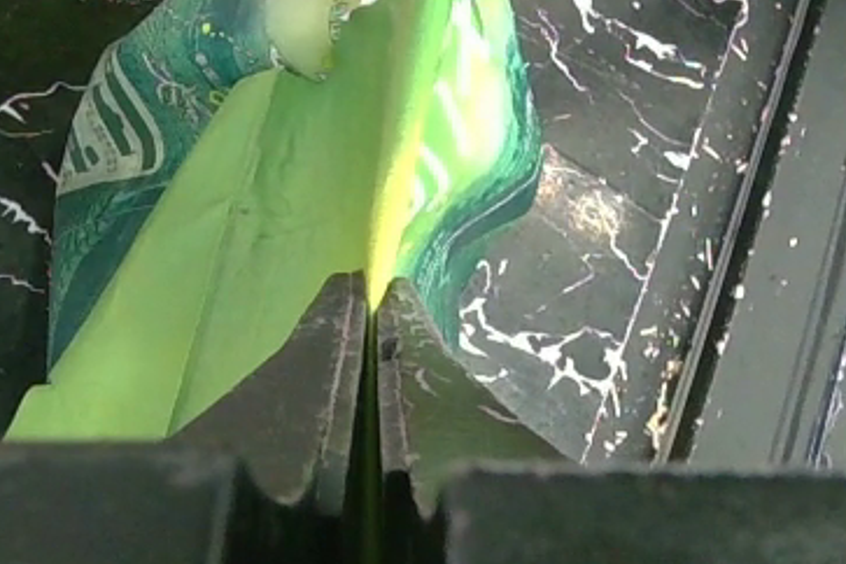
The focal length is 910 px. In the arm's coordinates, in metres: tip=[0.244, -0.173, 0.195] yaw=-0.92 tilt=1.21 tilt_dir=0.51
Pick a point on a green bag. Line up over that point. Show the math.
Green bag: at (318, 115)
Going straight down, the gripper lands at: (194, 396)
Gap right in the picture ~ -0.005 m (measured parallel to the ground, though from here the point appears right of the landing spot)
Gap up in the picture ~ 0.040 m
Picture right, in the arm's axes = (cos(yaw), sin(yaw)) = (cos(-0.92), sin(-0.92)) = (0.606, -0.796)
Picture up, in the arm's axes = (-sin(yaw), cos(yaw)) = (0.796, 0.606)
Move = gap right * picture right + gap up * picture up = -0.005 * (0.606, -0.796) + 0.040 * (0.796, 0.606) = (0.029, 0.028) m
Goal = tip + move = (0.244, -0.173) + (0.029, 0.028) = (0.273, -0.145) m
Length of the move = sqrt(0.029**2 + 0.028**2) = 0.040 m
Lined up before the move (within 0.02 m)? 0.040 >= 0.02, so no
